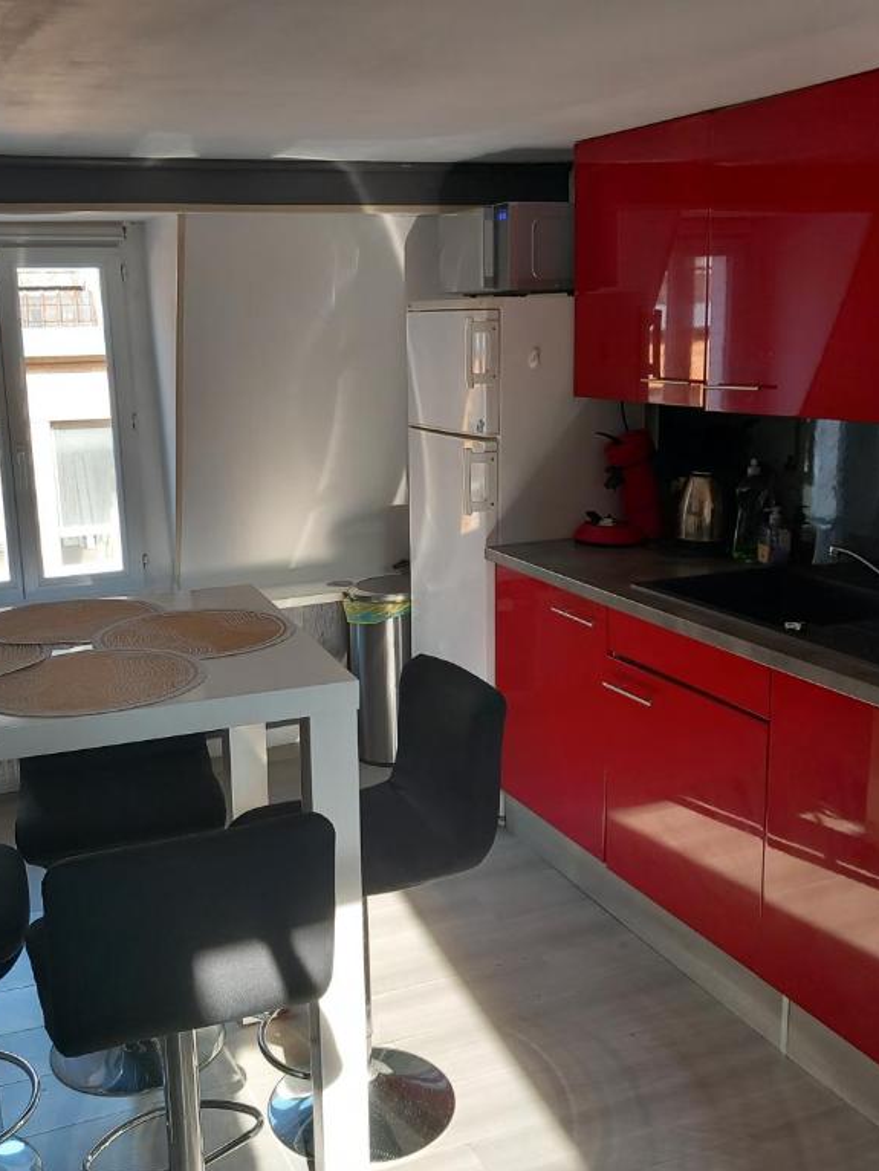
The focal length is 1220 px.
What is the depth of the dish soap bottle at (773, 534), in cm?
365.0
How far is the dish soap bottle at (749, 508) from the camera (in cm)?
375.0
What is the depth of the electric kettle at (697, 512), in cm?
394.7
